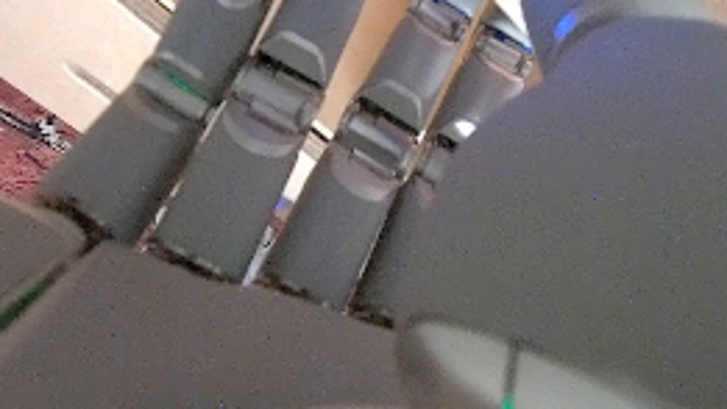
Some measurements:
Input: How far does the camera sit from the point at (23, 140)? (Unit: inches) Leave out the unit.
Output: 22.9
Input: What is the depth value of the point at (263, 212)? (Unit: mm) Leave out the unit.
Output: 114
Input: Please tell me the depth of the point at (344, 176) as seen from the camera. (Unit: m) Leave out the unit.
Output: 0.127
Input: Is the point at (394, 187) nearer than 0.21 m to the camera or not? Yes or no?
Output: Yes
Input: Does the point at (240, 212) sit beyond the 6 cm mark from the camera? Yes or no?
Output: Yes
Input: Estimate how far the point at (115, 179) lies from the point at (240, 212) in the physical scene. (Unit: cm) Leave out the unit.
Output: 2.2
